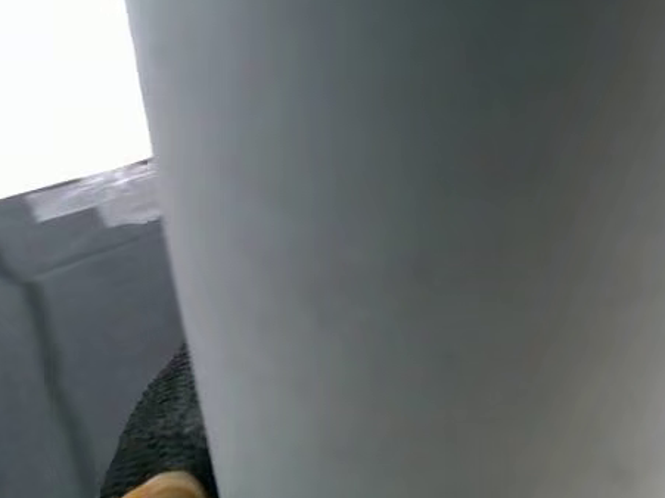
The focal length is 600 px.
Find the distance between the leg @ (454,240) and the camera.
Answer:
~4 cm.
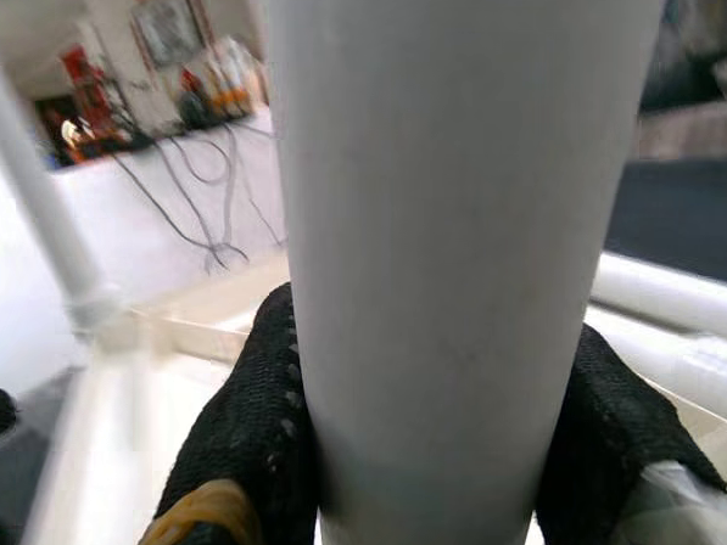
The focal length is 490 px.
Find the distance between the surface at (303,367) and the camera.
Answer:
~6 cm.
